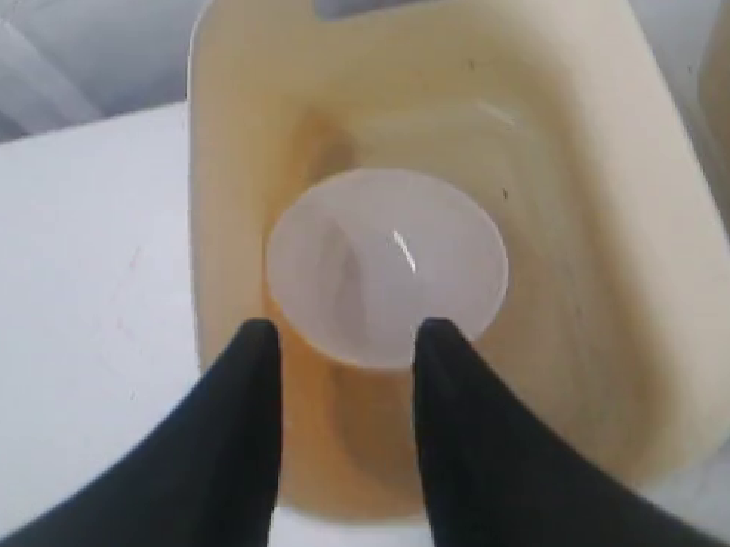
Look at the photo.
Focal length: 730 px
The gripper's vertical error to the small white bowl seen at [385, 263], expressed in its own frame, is 11.2 centimeters down.
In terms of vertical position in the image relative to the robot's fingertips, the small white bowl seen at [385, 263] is further up.
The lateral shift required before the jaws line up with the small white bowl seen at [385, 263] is 2.5 centimeters right.
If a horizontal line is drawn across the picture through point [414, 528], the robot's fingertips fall above it.
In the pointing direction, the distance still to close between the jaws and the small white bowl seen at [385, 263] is 25.7 centimeters.
